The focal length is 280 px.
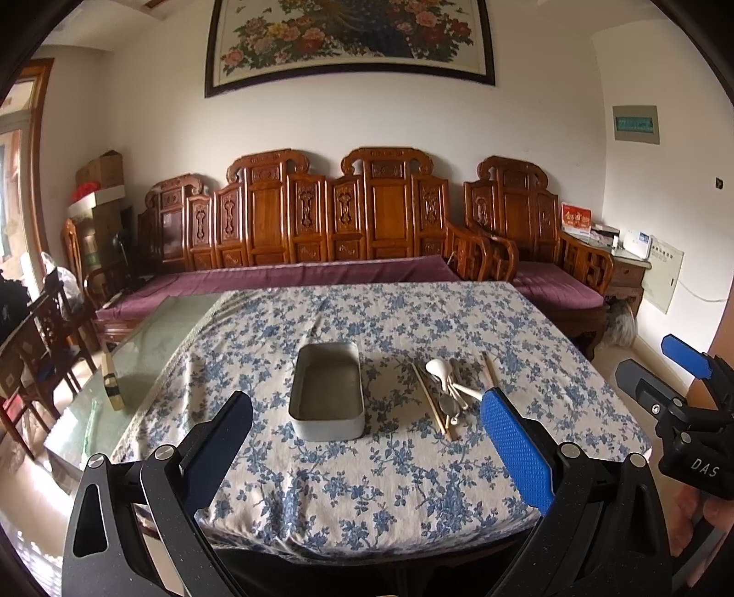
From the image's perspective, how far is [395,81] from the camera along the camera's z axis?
1.23 m

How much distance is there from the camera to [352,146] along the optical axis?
4.641ft

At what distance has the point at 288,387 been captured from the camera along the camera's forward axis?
535 millimetres

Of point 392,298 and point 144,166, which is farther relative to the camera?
point 144,166

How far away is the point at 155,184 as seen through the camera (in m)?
1.40

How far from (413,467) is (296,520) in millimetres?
189

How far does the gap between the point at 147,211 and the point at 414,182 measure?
5.873ft

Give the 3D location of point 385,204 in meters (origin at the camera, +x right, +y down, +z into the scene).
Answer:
(0.103, -0.603, 1.490)

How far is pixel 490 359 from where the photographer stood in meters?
0.59

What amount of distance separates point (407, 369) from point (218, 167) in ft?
5.46

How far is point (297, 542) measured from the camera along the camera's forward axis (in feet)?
0.88

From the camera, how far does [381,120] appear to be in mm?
1342

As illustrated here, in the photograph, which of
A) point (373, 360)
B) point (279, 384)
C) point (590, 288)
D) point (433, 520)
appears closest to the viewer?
point (433, 520)

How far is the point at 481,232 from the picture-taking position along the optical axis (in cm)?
131.2

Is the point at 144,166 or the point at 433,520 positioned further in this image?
the point at 144,166

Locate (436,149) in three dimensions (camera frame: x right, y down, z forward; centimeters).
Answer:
(40.5, -95.5, 141.7)

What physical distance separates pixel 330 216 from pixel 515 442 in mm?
1557

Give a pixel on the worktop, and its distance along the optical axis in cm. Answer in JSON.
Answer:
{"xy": [395, 487], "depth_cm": 34.5}
